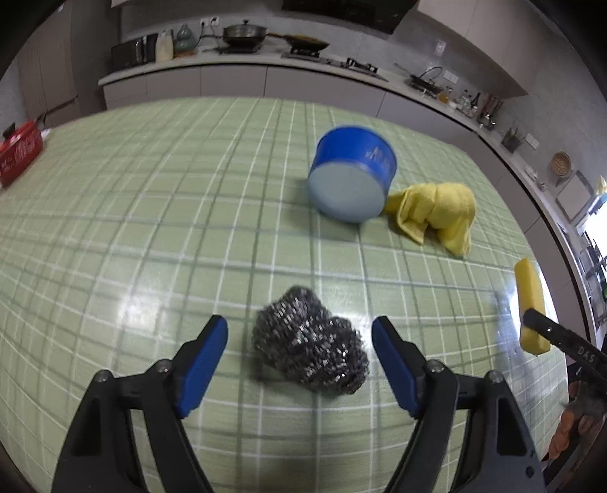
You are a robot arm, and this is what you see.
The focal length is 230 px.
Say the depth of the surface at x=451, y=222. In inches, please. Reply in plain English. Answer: Maybe 7.9 inches.
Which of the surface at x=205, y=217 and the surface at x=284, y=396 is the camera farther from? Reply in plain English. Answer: Probably the surface at x=205, y=217.
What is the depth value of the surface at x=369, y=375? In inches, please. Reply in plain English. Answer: It's about 5.5 inches away.
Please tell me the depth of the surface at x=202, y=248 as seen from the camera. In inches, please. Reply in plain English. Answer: The depth is 6.9 inches.
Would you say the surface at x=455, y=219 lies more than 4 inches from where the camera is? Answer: yep
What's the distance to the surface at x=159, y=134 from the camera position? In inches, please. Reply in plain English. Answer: Roughly 10.4 inches.
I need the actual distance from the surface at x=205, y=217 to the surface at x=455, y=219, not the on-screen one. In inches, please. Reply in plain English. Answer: Just about 9.6 inches.
